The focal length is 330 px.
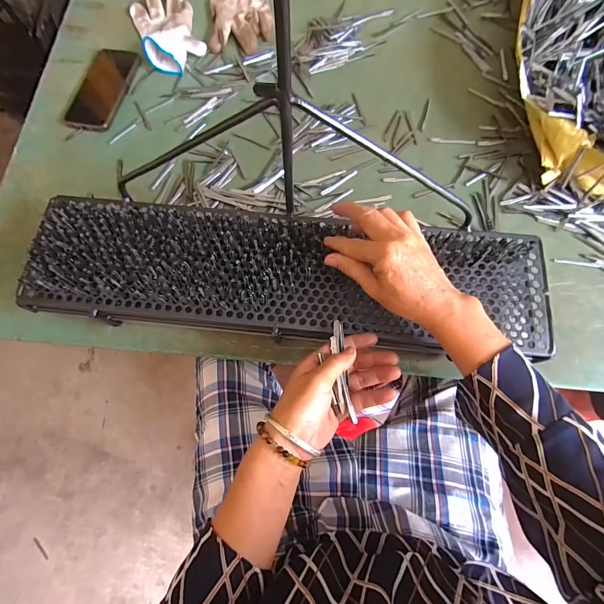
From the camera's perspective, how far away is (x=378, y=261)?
300 mm

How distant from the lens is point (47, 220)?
1.262 feet

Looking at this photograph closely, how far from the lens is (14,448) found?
96.4 cm

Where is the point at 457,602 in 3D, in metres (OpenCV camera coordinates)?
(0.123, 0.241, 0.257)

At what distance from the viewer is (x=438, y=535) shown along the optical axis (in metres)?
0.35

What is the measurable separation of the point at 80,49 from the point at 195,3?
0.23 metres

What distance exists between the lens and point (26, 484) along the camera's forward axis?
924mm

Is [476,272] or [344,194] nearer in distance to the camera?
[476,272]

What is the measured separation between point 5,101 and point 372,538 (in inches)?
71.54

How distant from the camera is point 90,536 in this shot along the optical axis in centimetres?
88.4

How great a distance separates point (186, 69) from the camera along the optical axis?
22.25 inches

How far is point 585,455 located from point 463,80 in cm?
57.9

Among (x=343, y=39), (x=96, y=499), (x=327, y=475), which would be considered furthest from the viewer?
(x=96, y=499)

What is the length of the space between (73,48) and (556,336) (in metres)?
0.91

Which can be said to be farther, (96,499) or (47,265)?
(96,499)

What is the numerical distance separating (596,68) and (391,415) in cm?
60.5

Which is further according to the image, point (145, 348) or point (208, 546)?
point (145, 348)

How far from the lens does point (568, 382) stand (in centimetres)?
41.0

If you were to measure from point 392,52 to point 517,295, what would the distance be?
47.5 centimetres

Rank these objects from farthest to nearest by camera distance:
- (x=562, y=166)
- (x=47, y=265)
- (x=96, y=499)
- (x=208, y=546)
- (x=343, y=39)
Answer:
(x=96, y=499)
(x=343, y=39)
(x=562, y=166)
(x=47, y=265)
(x=208, y=546)

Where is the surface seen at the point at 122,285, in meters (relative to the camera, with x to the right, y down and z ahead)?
(-0.206, -0.018, 0.367)

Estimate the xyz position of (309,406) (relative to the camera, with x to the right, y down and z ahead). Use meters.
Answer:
(0.006, 0.093, 0.285)

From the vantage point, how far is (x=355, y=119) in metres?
0.53
